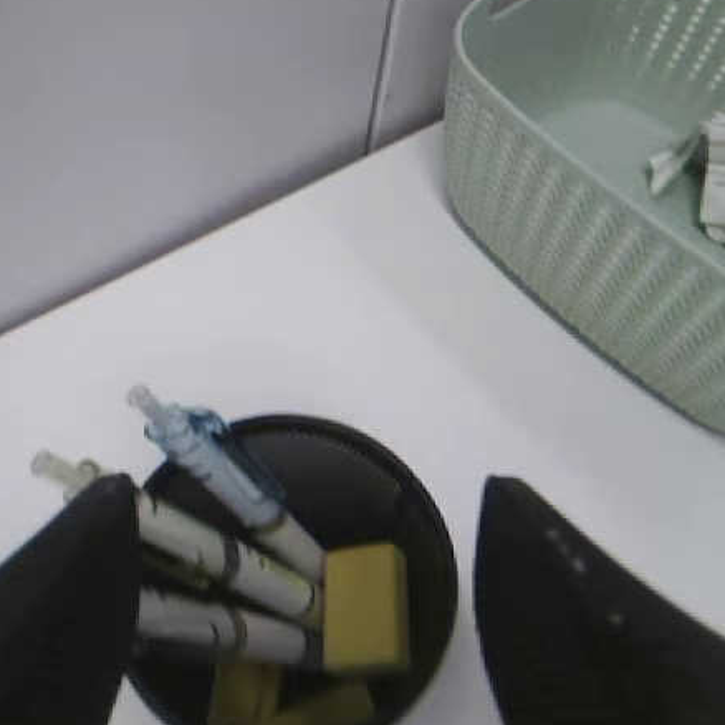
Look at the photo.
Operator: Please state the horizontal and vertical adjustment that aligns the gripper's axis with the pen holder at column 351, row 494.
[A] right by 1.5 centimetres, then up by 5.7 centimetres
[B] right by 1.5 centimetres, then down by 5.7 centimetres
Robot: B
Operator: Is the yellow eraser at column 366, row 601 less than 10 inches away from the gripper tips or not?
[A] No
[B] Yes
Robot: B
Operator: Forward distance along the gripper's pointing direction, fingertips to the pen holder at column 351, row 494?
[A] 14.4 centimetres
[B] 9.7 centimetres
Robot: B
